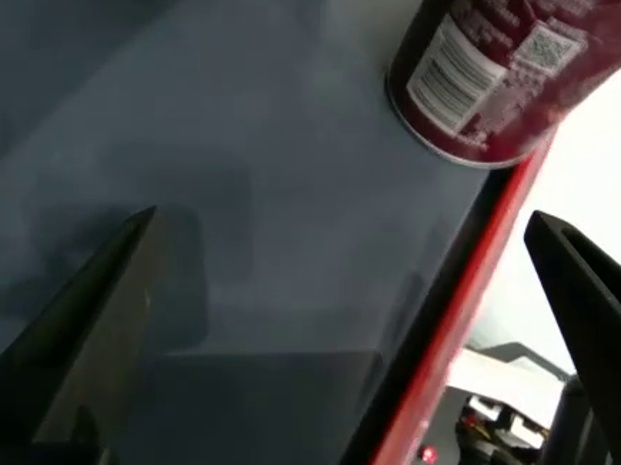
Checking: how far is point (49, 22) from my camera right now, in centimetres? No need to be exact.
Approximately 17 cm
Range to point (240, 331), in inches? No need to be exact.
Approximately 5 in
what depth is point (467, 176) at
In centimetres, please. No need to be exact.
Approximately 17 cm
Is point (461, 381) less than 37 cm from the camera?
Nope
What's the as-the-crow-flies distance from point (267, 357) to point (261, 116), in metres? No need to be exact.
Approximately 0.08 m
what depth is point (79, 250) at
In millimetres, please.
Approximately 140 mm
